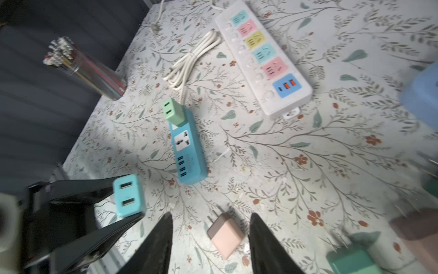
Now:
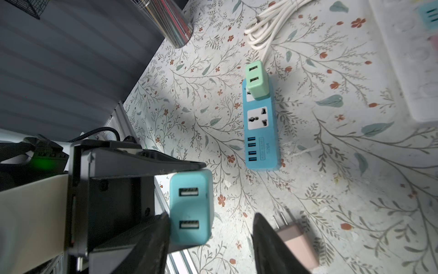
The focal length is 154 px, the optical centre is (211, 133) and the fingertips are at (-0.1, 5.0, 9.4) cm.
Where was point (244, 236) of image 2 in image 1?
[192, 248]
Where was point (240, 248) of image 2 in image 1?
[191, 262]
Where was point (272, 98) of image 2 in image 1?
[190, 123]
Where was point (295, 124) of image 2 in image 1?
[211, 137]
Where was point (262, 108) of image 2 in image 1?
[184, 131]
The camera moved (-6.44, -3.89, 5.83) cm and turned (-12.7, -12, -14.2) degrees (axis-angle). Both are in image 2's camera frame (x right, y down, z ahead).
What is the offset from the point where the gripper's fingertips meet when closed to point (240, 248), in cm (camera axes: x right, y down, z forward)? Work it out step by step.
Same point in image 1: (191, 262)
Lens distortion: small
With the camera's turn undone = (191, 262) rotated by (12.7, 12, 14.2) degrees = (201, 207)
Disparity in y = 207 − 248 = -41 px
Pixels from centre = 207 − 133 = 74 px
Depth = (focal length × move down − pixels from centre × move ahead) ÷ disparity = (154 × (-3.89) − 74 × 5.83) ÷ (-41) = (-599.06 − 431.42) ÷ (-41) = -1030.48 ÷ (-41) = 25.1 cm
Right of the camera ≈ 4.9 cm
Down from the camera ≈ 17.7 cm
From the fingertips = (right, down, depth) − fingertips = (4.9, 17.7, 25.1) − (-0.1, 5.0, 9.4) = (5.0, 12.7, 15.7) cm
If I closed now, would that point be between the fingertips? no
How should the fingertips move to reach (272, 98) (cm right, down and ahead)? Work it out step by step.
Same point in image 1: (190, 123)
Lens distortion: small
With the camera's turn undone = (190, 123) rotated by (12.7, 12, 14.2) degrees = (230, 87)
Disparity in x = 230 − 272 = -42 px
Pixels from centre = 230 − 211 = 19 px
Depth = (focal length × move right − pixels from centre × move ahead) ÷ disparity = (154 × (-6.44) − 19 × 5.83) ÷ (-42) = (-991.76 − 110.77) ÷ (-42) = -1102.53 ÷ (-42) = 26.3 cm
Right of the camera ≈ 10.4 cm
Down from the camera ≈ -5.5 cm
From the fingertips = (right, down, depth) − fingertips = (10.4, -5.5, 26.3) − (-0.1, 5.0, 9.4) = (10.5, -10.5, 16.9) cm
If I closed now, would that point be between the fingertips? no
